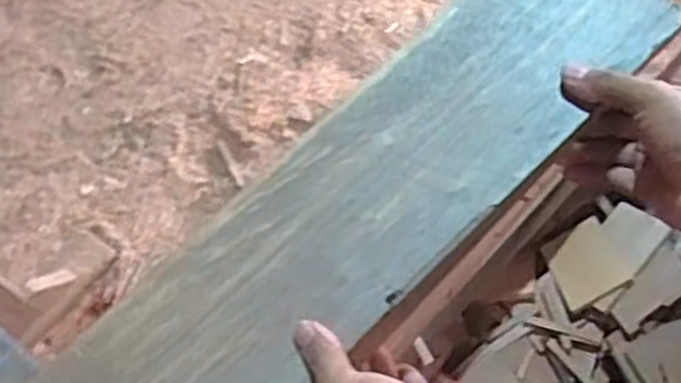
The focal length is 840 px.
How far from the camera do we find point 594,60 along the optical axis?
563mm

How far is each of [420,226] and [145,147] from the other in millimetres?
1287

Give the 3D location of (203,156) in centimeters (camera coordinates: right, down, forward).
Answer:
(-26.3, -6.8, 172.8)

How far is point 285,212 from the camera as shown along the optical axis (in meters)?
0.575

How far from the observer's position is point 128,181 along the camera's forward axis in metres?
1.732

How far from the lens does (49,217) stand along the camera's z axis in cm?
170.0

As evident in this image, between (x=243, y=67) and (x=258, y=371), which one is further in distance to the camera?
(x=243, y=67)

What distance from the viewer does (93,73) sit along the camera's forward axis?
187.1cm

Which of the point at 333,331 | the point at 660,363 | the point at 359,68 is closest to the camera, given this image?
the point at 333,331

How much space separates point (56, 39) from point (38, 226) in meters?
0.439

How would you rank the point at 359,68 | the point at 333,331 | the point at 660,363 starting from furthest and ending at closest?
the point at 359,68 → the point at 660,363 → the point at 333,331

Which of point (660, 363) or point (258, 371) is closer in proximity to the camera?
point (258, 371)

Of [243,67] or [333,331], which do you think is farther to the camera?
[243,67]

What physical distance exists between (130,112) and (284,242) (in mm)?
1316

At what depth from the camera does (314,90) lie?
5.798 ft

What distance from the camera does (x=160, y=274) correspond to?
1.907 ft

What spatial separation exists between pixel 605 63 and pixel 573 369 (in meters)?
0.821

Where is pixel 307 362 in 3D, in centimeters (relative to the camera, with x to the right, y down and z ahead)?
(-2.0, 10.8, 53.1)

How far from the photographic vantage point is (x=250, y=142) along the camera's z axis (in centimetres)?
171.2

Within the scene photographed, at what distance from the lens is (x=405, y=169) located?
572 millimetres

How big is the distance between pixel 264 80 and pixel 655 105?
4.410 ft

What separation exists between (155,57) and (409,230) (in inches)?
55.46

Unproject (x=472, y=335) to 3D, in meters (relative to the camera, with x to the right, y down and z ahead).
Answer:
(0.215, 0.234, 1.336)
